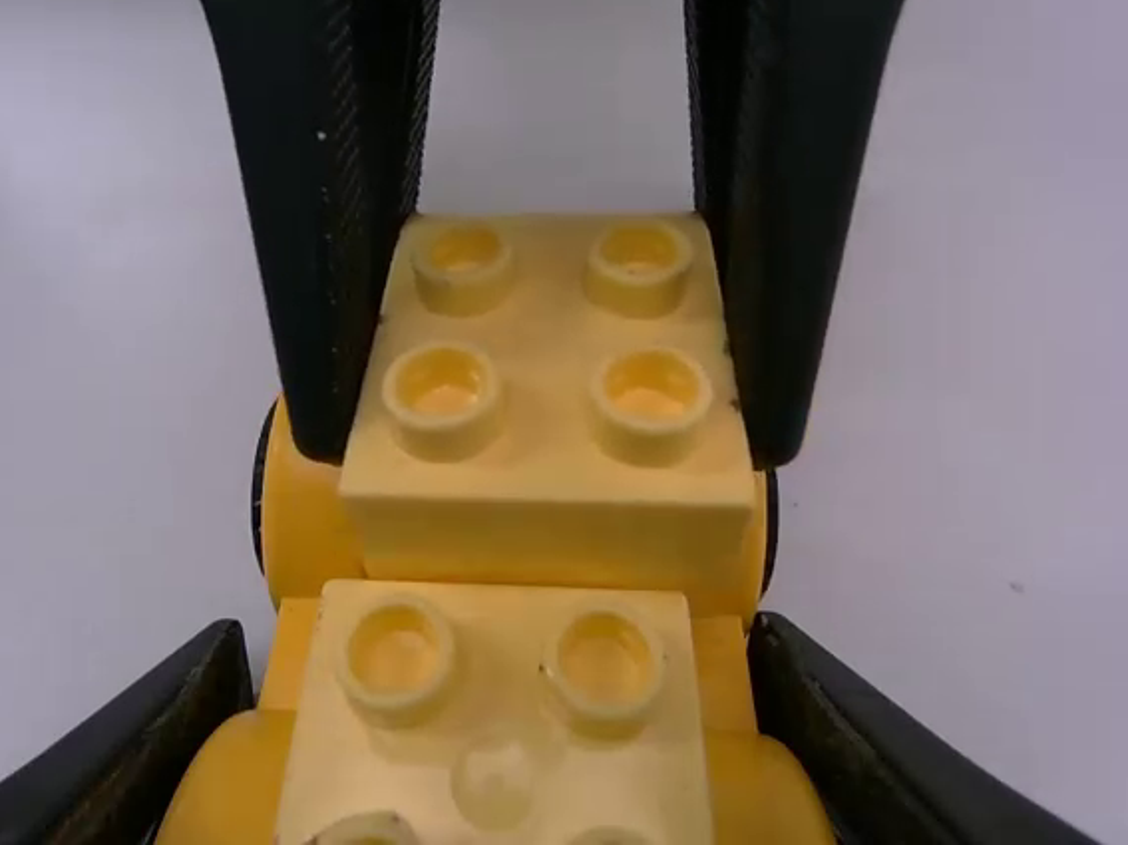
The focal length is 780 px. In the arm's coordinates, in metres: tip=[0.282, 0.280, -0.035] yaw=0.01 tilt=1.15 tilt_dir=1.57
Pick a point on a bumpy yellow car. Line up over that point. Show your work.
Bumpy yellow car: at (552, 543)
Going straight down, the gripper lands at: (499, 662)
Error right in the image ≈ 0.004 m
Error up in the image ≈ -0.003 m
Image right, in the arm's axes = (cos(yaw), sin(yaw)) = (cos(0.01), sin(0.01)) = (1.000, 0.010)
Image up, in the arm's axes = (-sin(yaw), cos(yaw)) = (-0.010, 1.000)
Move = error right × image right + error up × image up = 0.004 × (1.000, 0.010) + (-0.003) × (-0.010, 1.000) = (0.004, -0.003) m
Target = tip + move = (0.282, 0.280) + (0.004, -0.003) = (0.286, 0.277) m
Distance to move = √(0.004² + (-0.003)²) = 0.005 m
Already lined up (within 0.02 m)? 0.005 < 0.02, so yes
